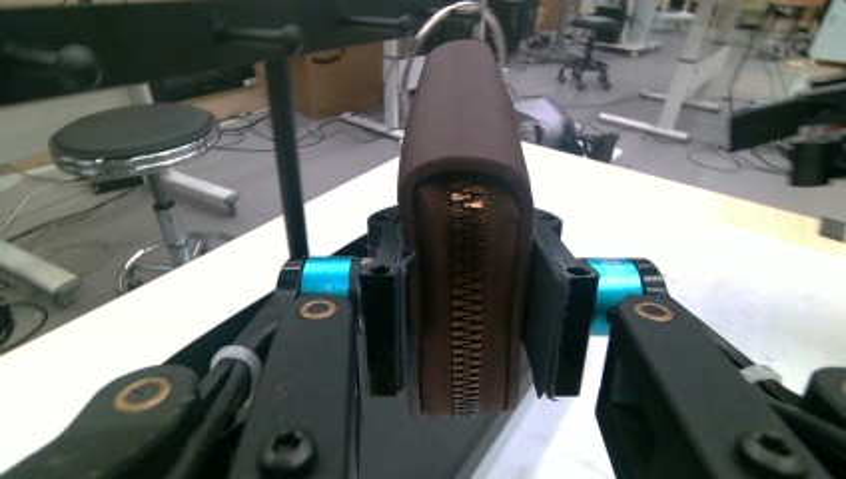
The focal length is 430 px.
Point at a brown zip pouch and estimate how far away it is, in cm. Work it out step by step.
Location: (465, 192)
Edges: (403, 230), (531, 224)
Apparent size = √((531 - 403)² + (230 - 224)²) = 128 px
Physical size ≈ 2.5 cm
Depth = focal length × physical size / apparent size = 430 × 2.5 / 128 = 8.4 cm
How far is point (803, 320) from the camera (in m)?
0.305
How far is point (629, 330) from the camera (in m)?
0.068
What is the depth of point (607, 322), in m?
0.083
